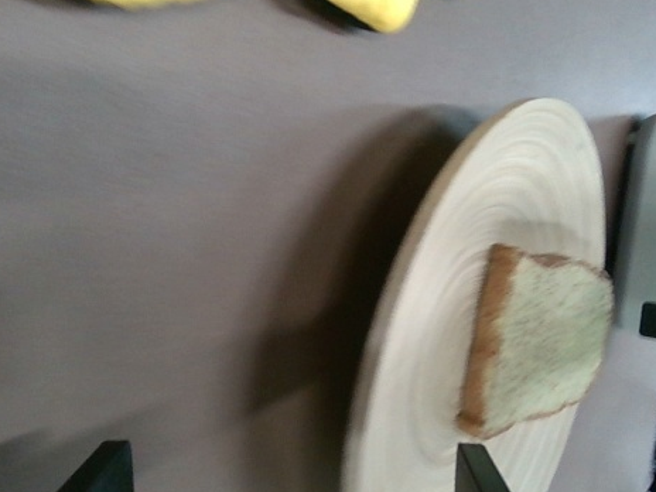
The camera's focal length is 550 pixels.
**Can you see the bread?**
Yep

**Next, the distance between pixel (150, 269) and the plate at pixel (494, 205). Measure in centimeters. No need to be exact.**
~18 cm

